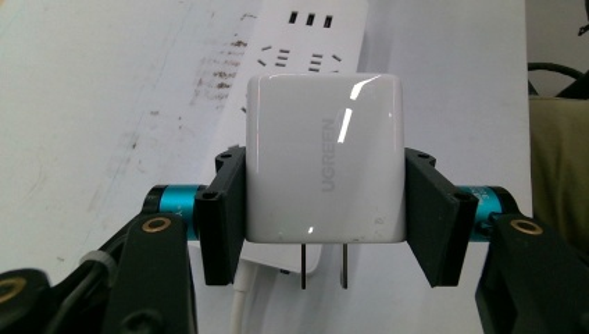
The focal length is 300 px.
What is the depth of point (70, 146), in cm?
24.5
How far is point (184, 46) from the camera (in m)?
0.273
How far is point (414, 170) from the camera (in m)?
0.077
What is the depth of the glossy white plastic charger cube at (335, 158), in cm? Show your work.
Physical size ~ 4.1 cm
Edge pixels: (246, 158), (403, 158)
Size in the image = 403 - 246 = 157 px
Depth = focal length * physical size / size in the image = 300 * 4.1 / 157 = 7.8 cm
